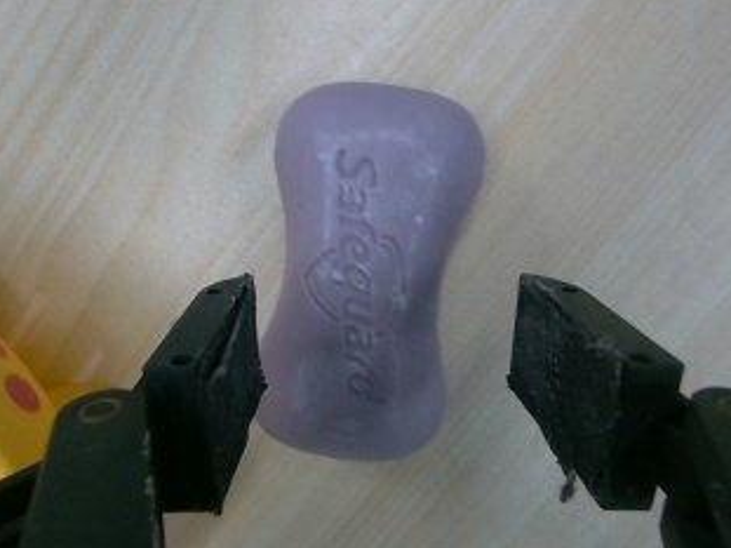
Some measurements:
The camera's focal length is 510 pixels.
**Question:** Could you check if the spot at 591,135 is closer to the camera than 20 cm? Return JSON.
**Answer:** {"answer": true}

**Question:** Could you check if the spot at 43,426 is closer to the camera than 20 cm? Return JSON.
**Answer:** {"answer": true}

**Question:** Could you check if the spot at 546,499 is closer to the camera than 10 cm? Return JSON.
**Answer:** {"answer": false}

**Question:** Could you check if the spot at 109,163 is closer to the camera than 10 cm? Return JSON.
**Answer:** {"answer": false}

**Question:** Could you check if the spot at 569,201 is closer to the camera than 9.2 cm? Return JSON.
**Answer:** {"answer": false}

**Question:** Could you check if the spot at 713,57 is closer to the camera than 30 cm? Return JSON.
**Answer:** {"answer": true}

